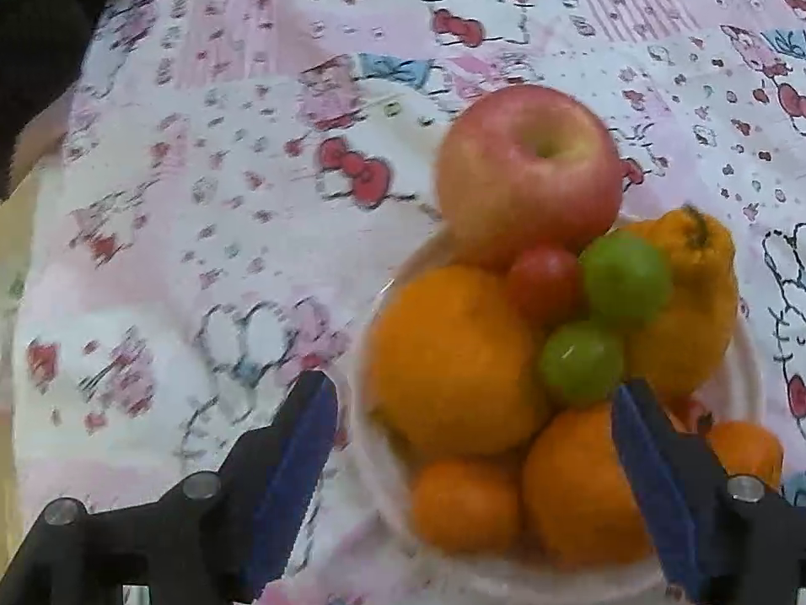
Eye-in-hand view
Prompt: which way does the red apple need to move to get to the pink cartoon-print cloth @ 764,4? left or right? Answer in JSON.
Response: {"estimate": "right"}

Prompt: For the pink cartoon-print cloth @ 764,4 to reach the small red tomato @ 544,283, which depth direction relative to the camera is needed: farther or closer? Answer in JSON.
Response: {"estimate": "closer"}

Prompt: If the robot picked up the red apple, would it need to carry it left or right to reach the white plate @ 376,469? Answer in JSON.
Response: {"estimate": "left"}

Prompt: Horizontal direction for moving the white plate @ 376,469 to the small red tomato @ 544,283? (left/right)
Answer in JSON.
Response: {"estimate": "right"}

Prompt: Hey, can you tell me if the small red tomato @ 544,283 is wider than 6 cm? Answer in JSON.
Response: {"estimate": false}

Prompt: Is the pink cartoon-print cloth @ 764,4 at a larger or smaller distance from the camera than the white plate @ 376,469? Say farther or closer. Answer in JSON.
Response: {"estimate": "farther"}

